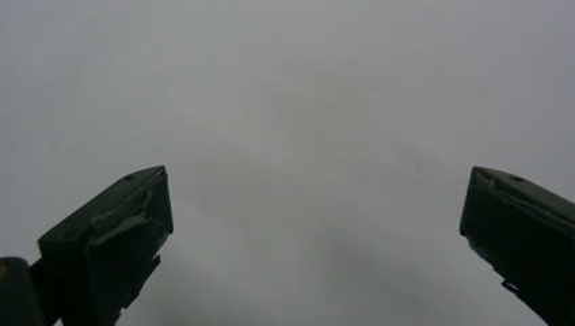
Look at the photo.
**Question:** In the actual world, the spot at (415, 69) is how far from the spot at (148, 34)? In inches, please.
**Answer:** 7.7 in

**Question:** The spot at (364, 133): more than 3.5 in from the lens or not?
**Answer:** yes

**Question:** The spot at (148, 34) or the spot at (415, 69), which one's closer?
**Answer:** the spot at (415, 69)

